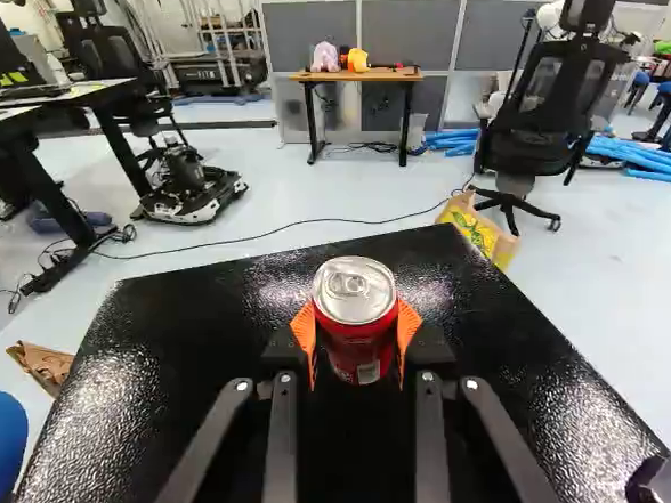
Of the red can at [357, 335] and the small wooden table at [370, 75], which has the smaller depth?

the red can

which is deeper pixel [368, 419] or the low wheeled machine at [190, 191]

the low wheeled machine at [190, 191]

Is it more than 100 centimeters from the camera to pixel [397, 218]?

yep

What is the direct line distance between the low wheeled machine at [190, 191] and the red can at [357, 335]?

208.6 centimeters

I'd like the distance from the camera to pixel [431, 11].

224.2 centimeters

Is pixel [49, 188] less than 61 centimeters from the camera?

nope

